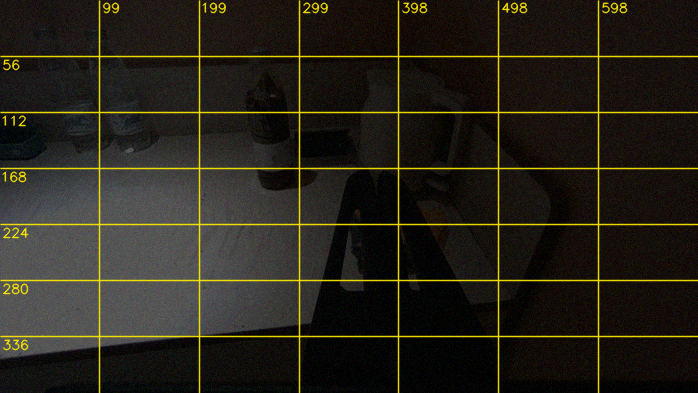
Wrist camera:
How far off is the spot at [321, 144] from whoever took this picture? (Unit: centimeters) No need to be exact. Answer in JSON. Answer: {"answer_cm": 74}
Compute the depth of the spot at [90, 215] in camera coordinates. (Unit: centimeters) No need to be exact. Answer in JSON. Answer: {"answer_cm": 58}
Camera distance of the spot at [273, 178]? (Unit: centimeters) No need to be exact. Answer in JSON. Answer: {"answer_cm": 62}
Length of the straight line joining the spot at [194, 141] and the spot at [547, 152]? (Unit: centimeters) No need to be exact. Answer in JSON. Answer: {"answer_cm": 70}
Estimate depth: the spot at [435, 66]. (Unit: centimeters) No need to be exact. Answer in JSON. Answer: {"answer_cm": 66}
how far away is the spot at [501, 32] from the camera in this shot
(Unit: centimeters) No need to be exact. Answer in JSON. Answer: {"answer_cm": 45}
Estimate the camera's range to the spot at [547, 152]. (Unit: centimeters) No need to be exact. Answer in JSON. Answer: {"answer_cm": 39}
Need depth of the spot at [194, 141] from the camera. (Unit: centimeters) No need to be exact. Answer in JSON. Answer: {"answer_cm": 79}
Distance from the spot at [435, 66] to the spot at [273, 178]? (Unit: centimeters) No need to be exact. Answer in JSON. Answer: {"answer_cm": 36}
